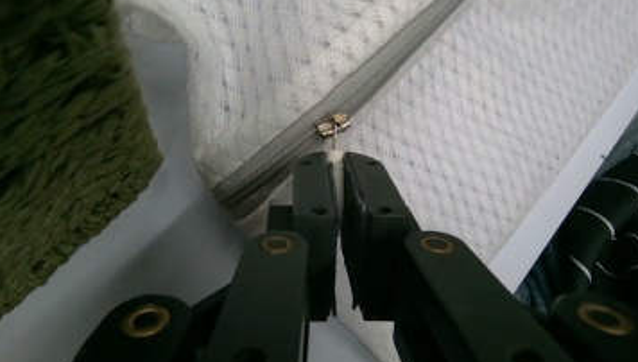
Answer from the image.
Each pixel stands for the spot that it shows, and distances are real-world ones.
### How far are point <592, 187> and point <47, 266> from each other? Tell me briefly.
approx 0.296m

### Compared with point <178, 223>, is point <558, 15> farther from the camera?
Yes

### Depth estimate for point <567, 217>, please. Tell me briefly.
0.243m from the camera.

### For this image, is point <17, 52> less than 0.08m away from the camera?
Yes

